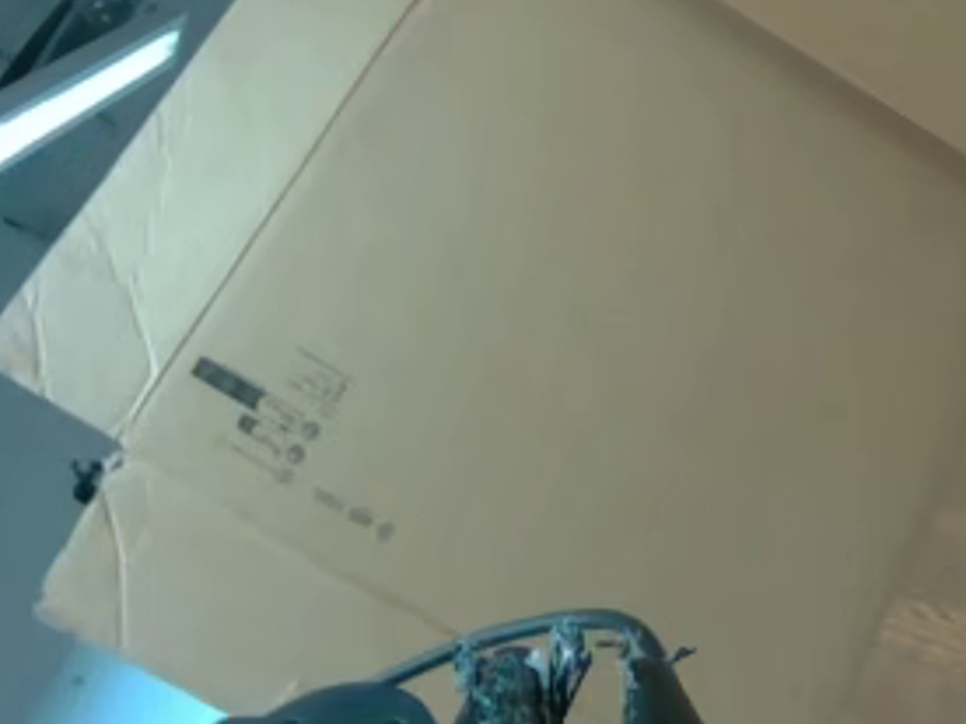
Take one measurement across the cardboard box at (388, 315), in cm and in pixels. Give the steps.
Real size ~ 82.1 cm
Opposite edges: (128, 154), (872, 615)
Size in pixels = sqrt((872 - 128)**2 + (615 - 154)**2) = 875 px
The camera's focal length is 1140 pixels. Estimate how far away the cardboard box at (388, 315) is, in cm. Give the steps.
Depth = focal length * real size / size in pixels = 1140 * 82.1 / 875 = 107.0 cm
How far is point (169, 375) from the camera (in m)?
1.027
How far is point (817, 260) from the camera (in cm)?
111.7
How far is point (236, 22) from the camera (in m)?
1.113
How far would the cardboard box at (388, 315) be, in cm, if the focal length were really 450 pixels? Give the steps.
Depth = focal length * real size / size in pixels = 450 * 82.1 / 875 = 42.2 cm
